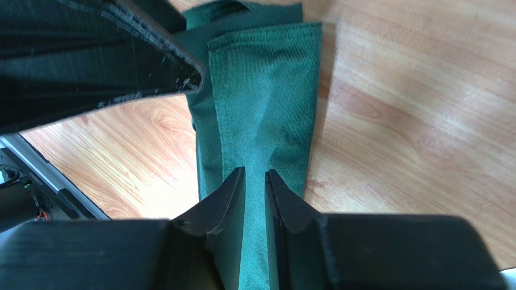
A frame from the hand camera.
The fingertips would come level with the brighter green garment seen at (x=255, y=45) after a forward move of 4.8 centimeters.
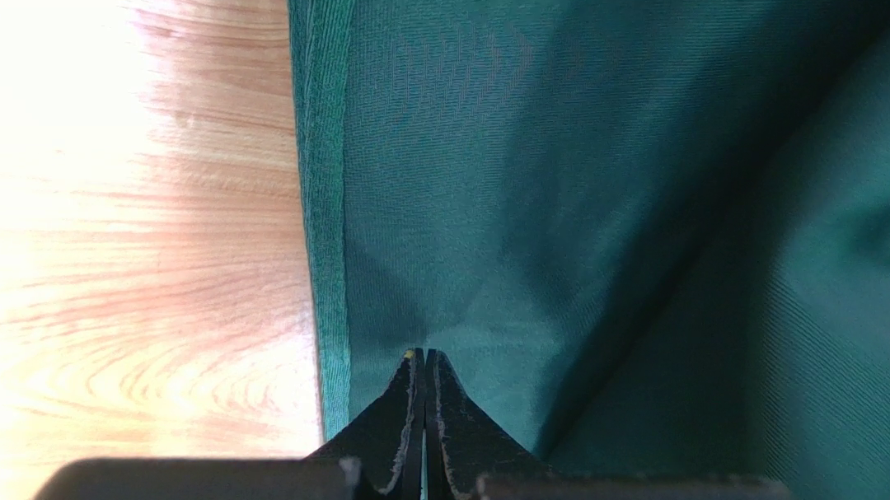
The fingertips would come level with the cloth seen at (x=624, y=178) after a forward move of 3.2 centimeters.
